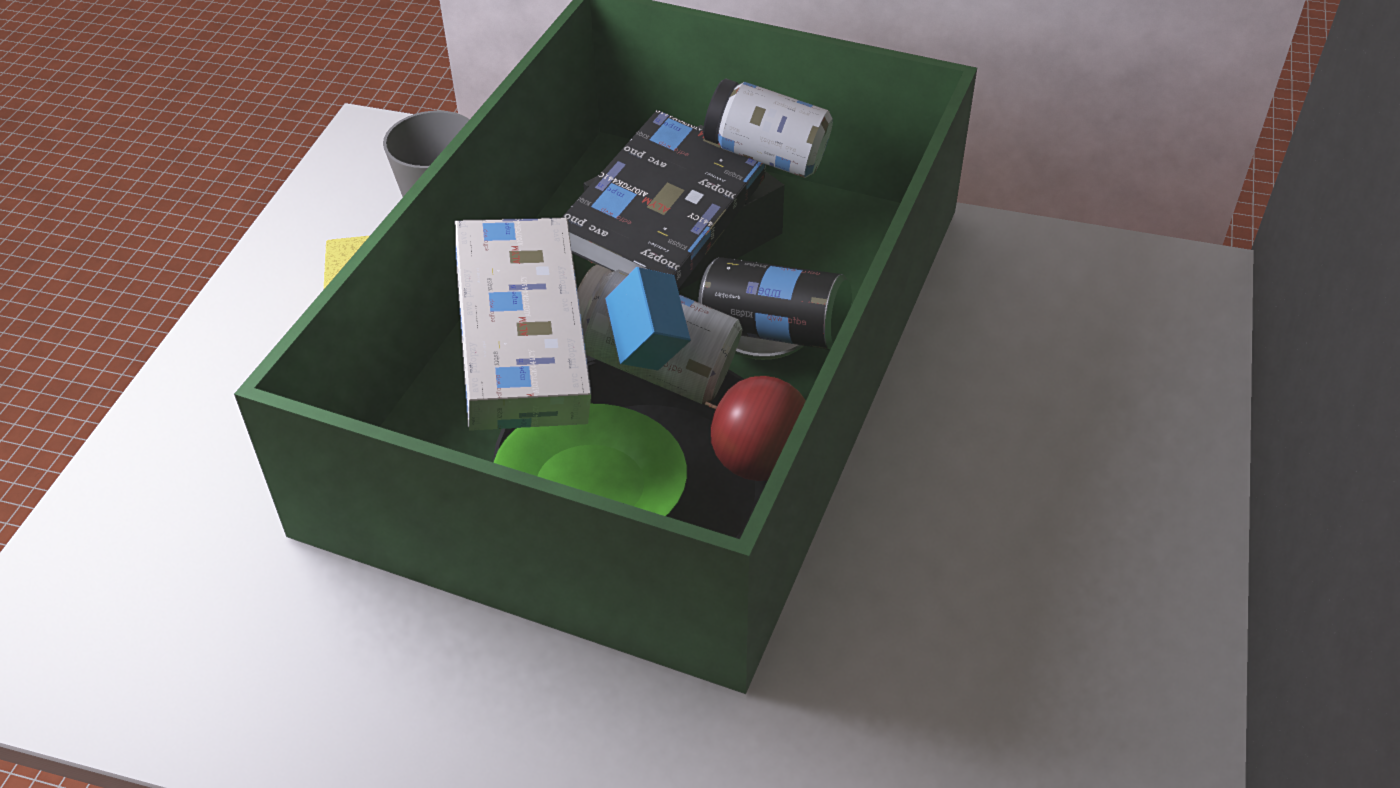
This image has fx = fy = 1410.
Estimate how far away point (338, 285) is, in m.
1.104
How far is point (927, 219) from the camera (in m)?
1.260
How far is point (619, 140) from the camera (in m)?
1.506
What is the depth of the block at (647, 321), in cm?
109.2
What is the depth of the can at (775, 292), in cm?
121.9
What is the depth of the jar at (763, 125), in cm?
127.2
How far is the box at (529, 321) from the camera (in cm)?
107.5
